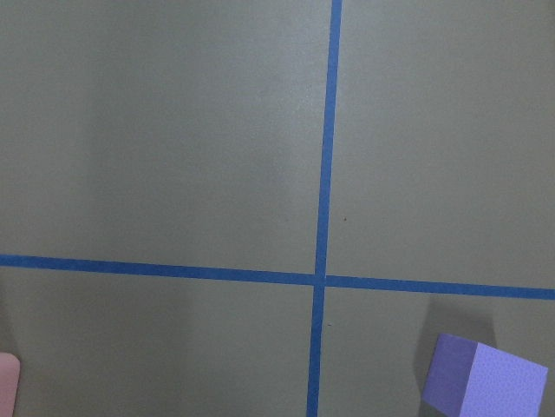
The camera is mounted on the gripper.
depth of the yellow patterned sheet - yellow patterned sheet not found
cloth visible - nope
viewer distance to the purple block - 11.9 inches
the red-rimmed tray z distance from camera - red-rimmed tray not visible
